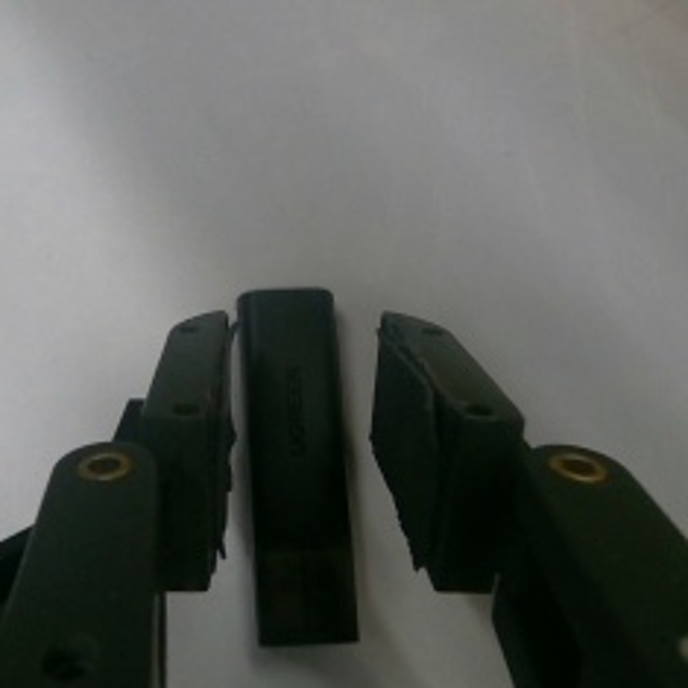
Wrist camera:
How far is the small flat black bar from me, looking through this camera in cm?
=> 10.7
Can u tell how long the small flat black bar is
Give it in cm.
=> 5.5
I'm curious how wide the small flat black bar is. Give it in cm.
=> 1.6
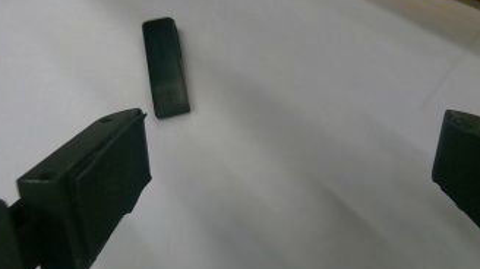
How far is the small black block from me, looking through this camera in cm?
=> 15.6
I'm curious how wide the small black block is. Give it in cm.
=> 1.8
